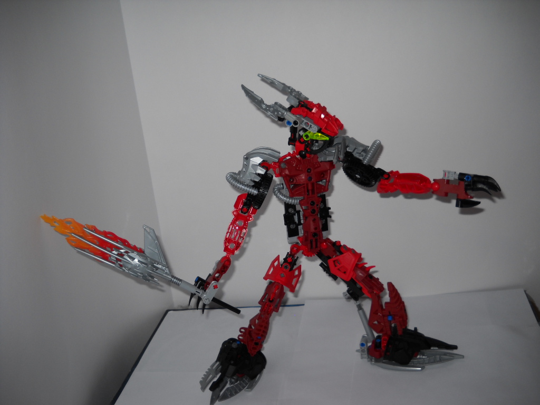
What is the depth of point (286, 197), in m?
0.570
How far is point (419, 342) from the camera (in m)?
0.636
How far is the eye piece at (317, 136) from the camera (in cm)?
56.7
